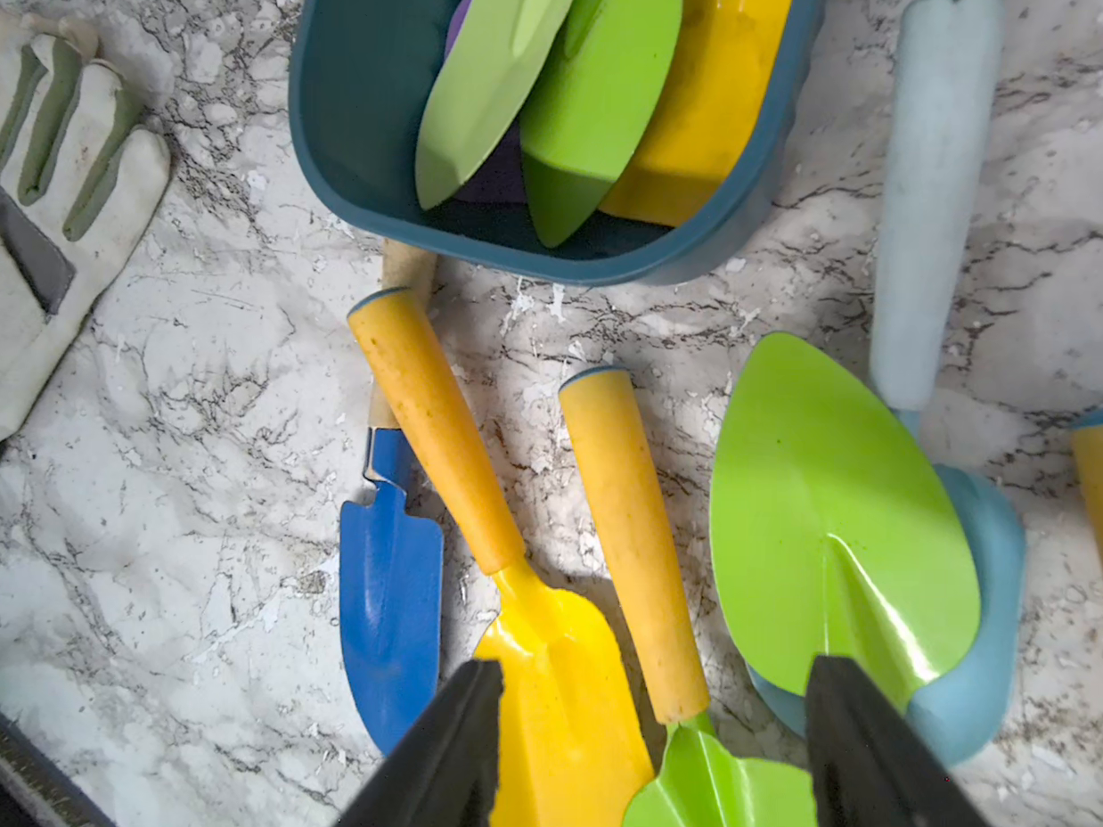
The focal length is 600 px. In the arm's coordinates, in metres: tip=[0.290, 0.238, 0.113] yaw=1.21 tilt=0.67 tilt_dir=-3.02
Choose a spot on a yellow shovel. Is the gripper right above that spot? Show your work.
Yellow shovel: at (566, 717)
Going straight down, the gripper lands at: (746, 577)
Gap right in the picture ≈ -0.067 m
Gap up in the picture ≈ -0.053 m
Picture right, in the arm's axes = (cos(yaw), sin(yaw)) = (cos(1.21), sin(1.21)) = (0.353, 0.936)
Picture up, in the arm's axes = (-sin(yaw), cos(yaw)) = (-0.936, 0.353)
Move = gap right × picture right + gap up × picture up = -0.067 × (0.353, 0.936) + (-0.053) × (-0.936, 0.353) = (0.026, -0.081) m
Target = tip + move = (0.290, 0.238) + (0.026, -0.081) = (0.316, 0.157) m
Distance to move = √(0.026² + (-0.081)²) = 0.085 m
Lined up (within 0.02 m)? 0.085 ≥ 0.02, so no
